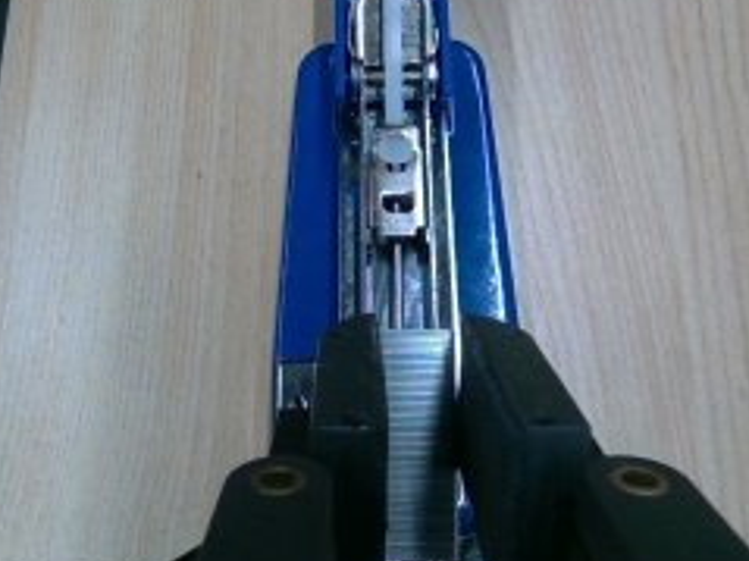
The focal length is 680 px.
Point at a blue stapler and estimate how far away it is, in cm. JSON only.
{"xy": [399, 258], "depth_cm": 14.1}
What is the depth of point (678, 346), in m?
0.164
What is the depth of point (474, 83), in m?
0.170
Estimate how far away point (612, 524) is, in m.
0.063
